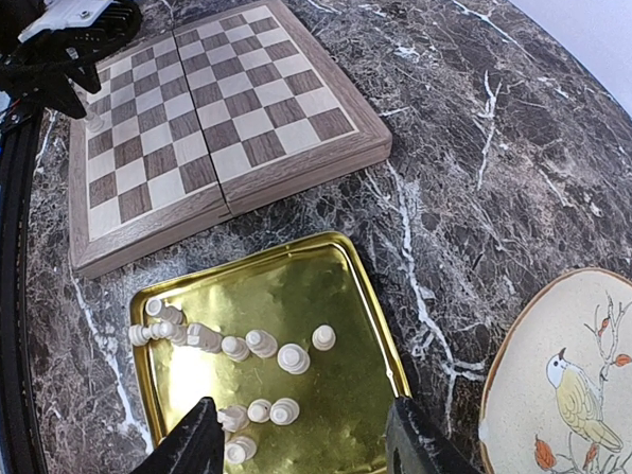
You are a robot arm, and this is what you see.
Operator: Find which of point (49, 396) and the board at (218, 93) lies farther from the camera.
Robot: The board at (218, 93).
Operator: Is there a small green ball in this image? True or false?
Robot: False.
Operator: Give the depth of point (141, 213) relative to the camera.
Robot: 267 mm.
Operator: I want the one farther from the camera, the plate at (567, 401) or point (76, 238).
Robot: Point (76, 238).
